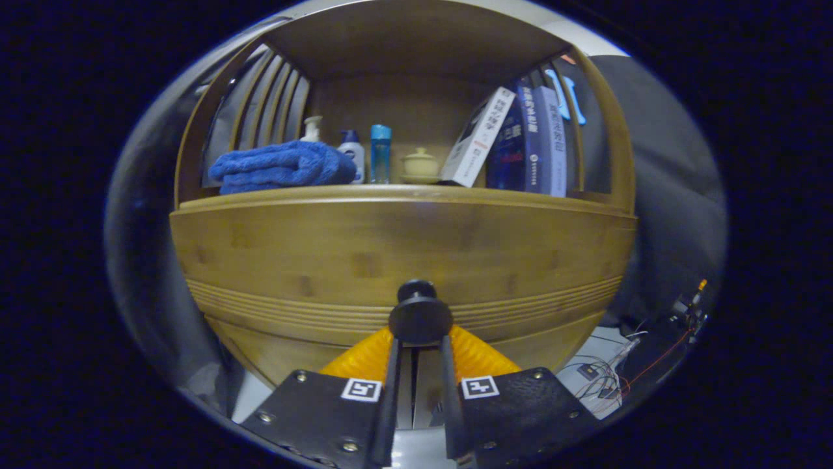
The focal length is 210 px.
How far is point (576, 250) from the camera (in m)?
0.156
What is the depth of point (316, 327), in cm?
14.4
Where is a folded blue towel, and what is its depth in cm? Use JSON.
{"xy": [279, 166], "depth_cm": 17.3}
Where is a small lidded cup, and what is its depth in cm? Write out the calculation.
Location: (421, 165)
Edges: (402, 164), (438, 166)
Size in pixels = √((438 − 402)² + (166 − 164)²) = 36 px
Physical size ≈ 6.6 cm
Depth = focal length × physical size / size in pixels = 210 × 6.6 / 36 = 38.5 cm
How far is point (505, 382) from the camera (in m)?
0.065
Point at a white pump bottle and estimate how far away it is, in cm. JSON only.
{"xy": [352, 150], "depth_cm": 37.0}
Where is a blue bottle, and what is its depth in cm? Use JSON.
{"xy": [381, 154], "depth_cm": 36.8}
